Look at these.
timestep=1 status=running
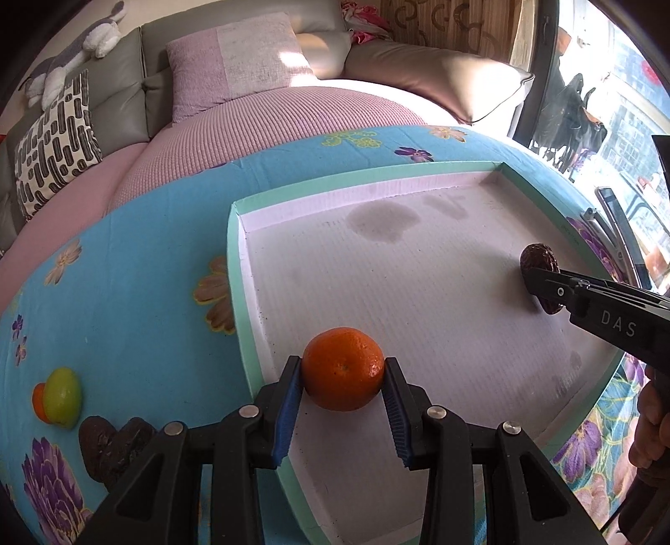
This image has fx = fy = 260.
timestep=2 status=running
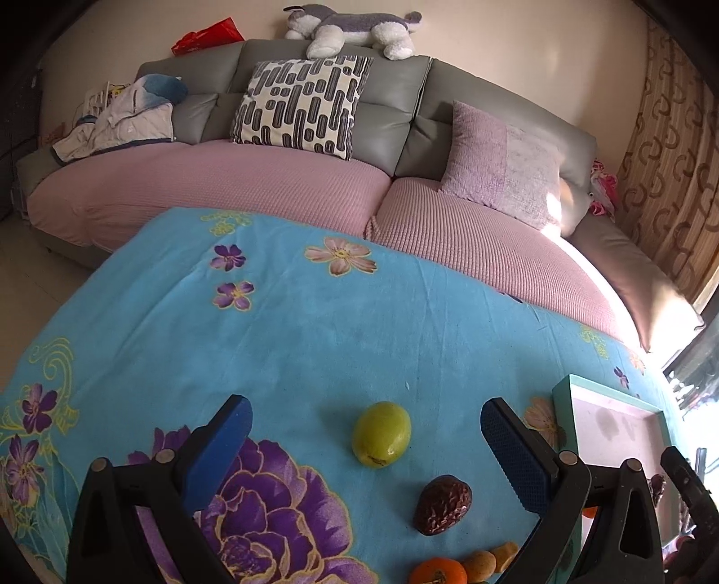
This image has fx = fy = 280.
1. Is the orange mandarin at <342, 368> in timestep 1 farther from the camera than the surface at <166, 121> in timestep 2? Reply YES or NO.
NO
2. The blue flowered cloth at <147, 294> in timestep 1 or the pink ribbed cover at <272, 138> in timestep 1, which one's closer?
The blue flowered cloth
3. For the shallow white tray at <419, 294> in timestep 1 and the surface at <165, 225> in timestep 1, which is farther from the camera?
The surface at <165, 225> in timestep 1
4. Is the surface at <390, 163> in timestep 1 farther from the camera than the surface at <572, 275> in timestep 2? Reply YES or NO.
NO
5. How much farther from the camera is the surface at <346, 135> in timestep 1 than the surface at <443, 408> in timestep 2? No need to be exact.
0.09 m
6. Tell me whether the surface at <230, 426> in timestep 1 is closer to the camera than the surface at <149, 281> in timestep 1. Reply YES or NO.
YES
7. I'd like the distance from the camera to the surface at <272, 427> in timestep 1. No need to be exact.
0.07 m
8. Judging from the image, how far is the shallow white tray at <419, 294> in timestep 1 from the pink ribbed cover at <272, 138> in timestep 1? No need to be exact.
0.33 m
